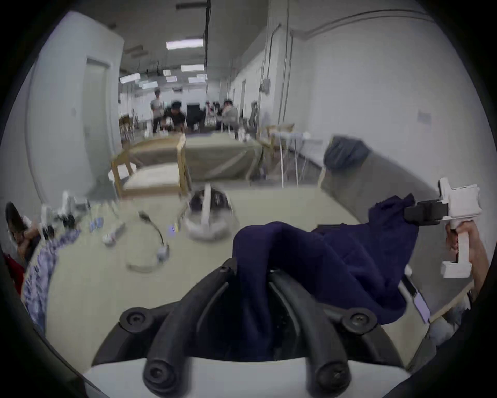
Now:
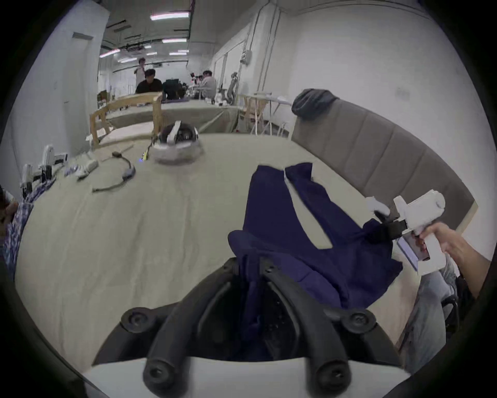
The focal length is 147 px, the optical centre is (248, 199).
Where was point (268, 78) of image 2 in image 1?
[288, 106]
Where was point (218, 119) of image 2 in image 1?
[243, 157]
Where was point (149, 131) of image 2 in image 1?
[175, 180]
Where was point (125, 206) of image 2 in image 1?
[168, 297]
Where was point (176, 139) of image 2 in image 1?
[210, 216]
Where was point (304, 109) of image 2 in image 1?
[337, 164]
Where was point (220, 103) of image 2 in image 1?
[244, 139]
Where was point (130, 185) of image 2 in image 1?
[167, 268]
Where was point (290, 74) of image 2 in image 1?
[310, 101]
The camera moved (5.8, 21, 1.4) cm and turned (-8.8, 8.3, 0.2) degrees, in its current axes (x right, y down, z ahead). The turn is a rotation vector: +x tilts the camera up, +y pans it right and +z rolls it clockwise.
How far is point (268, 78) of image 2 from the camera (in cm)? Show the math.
Match in image 1: (288, 106)
Lens distortion: too large to triangulate
Depth by eye ≈ 269.0 cm
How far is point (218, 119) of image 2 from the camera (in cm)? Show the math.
Match in image 1: (243, 157)
Lens distortion: too large to triangulate
Depth by eye ≈ 168.3 cm
